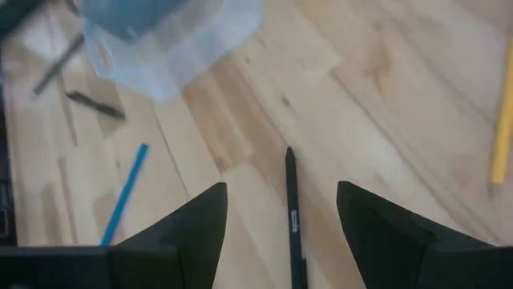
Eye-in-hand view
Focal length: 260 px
### How should I move, left or right, to get my gripper in line with the yellow pencil at (499, 164)?
[a] left
[b] right
b

### Using the camera on my hand, how far up or down is the black pen at (298, 262) from where I point?
[a] 12 centimeters up
[b] 12 centimeters down
b

### What is the depth gap between the gripper fingertips and the black pen at (298, 262), along the approach direction only?
[a] 16 centimeters
[b] 8 centimeters
b

